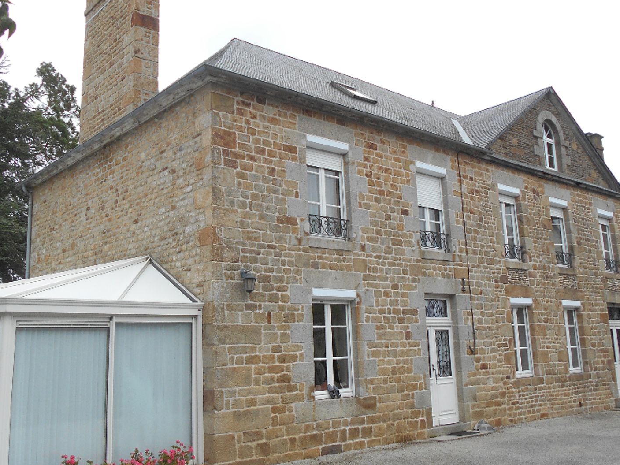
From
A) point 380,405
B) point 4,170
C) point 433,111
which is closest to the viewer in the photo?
point 380,405

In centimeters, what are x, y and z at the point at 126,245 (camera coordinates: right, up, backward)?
(-277, -19, -934)

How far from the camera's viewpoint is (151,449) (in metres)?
6.96

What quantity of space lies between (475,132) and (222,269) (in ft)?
24.5

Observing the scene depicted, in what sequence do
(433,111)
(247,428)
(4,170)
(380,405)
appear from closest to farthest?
(247,428), (380,405), (433,111), (4,170)

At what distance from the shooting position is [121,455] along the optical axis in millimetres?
6758

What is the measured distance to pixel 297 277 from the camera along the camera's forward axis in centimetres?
815

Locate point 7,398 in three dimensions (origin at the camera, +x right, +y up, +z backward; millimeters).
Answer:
(-2972, -1631, -6129)

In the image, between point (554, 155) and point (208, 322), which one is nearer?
point (208, 322)

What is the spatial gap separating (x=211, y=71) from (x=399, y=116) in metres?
4.21

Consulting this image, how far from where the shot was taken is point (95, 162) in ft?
34.1

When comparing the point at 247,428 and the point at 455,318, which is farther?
the point at 455,318

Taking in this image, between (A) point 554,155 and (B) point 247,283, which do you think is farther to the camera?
(A) point 554,155

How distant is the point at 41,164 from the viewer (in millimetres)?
20137

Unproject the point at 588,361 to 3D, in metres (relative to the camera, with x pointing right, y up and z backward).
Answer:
(5.82, -2.68, -13.00)

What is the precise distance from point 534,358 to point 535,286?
1.36 meters

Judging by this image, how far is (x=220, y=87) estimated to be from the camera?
25.8 feet

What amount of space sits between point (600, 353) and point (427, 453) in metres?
6.97

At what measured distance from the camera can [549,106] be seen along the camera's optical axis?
555 inches

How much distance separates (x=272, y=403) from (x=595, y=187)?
1038cm

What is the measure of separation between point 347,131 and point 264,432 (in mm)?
4430

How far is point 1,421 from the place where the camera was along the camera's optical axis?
6.04 meters

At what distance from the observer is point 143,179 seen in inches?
357
